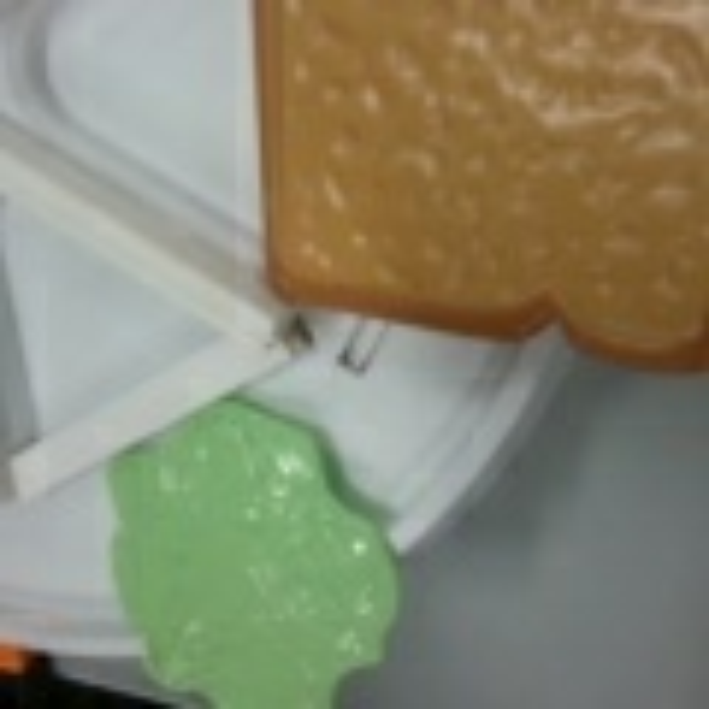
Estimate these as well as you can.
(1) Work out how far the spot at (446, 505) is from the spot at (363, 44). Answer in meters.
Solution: roughly 0.086 m
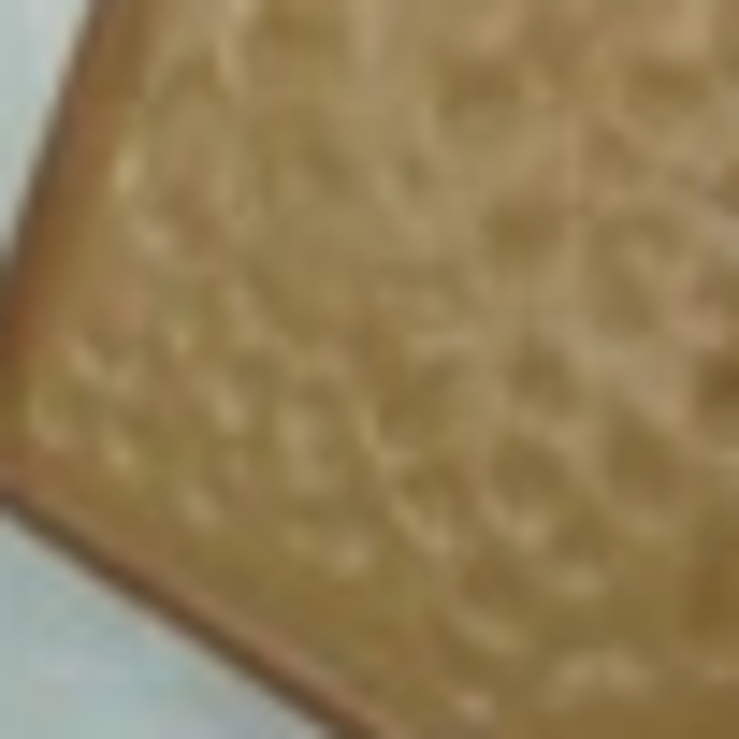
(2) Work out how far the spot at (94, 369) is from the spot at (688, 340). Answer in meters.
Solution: roughly 0.041 m
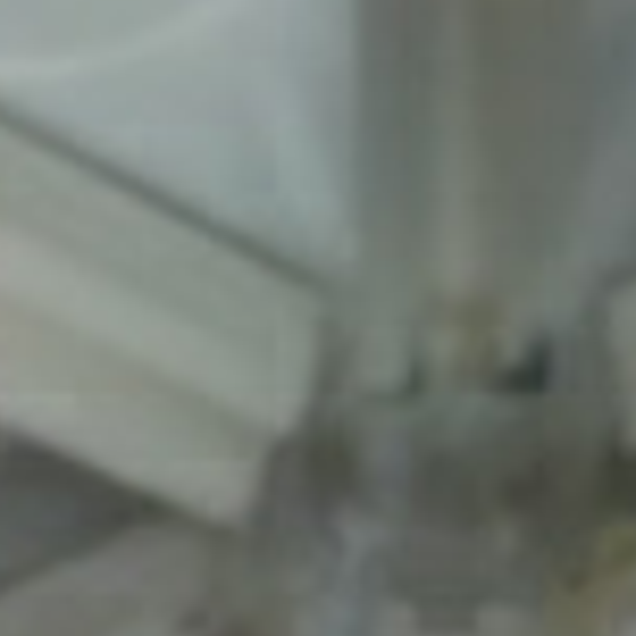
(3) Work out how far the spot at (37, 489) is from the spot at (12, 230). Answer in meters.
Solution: roughly 0.017 m
